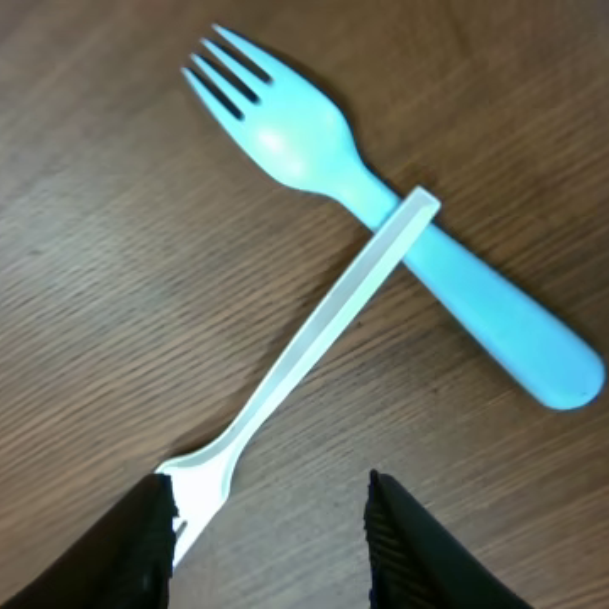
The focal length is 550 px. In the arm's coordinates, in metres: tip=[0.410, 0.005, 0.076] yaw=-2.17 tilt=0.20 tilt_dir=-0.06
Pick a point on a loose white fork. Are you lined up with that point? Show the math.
Loose white fork: pixel (313, 330)
Going straight down, the gripper lands at: (298, 336)
Gap right in the picture ≈ 0.005 m
Gap up in the picture ≈ 0.002 m
Picture right, in the arm's axes = (cos(yaw), sin(yaw)) = (cos(-2.17), sin(-2.17)) = (-0.564, -0.826)
Picture up, in the arm's axes = (-sin(yaw), cos(yaw)) = (0.826, -0.564)
Move = gap right × picture right + gap up × picture up = 0.005 × (-0.564, -0.826) + 0.002 × (0.826, -0.564) = (-0.001, -0.005) m
New position = tip + move = (0.410, 0.005) + (-0.001, -0.005) = (0.409, 0.000) m
Distance to move = √((-0.001)² + (-0.005)²) = 0.005 m
Lined up (within 0.02 m)? 0.005 < 0.02, so yes
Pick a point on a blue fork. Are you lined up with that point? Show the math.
Blue fork: pixel (462, 283)
Going straight down, the gripper lands at: (298, 336)
Gap right in the picture ≈ 0.049 m
Gap up in the picture ≈ 0.020 m
Picture right, in the arm's axes = (cos(yaw), sin(yaw)) = (cos(-2.17), sin(-2.17)) = (-0.564, -0.826)
Picture up, in the arm's axes = (-sin(yaw), cos(yaw)) = (0.826, -0.564)
Move = gap right × picture right + gap up × picture up = 0.049 × (-0.564, -0.826) + 0.020 × (0.826, -0.564) = (-0.011, -0.052) m
New position = tip + move = (0.410, 0.005) + (-0.011, -0.052) = (0.399, -0.047) m
Distance to move = √((-0.011)² + (-0.052)²) = 0.053 m
Lined up (within 0.02 m)? 0.053 ≥ 0.02, so no
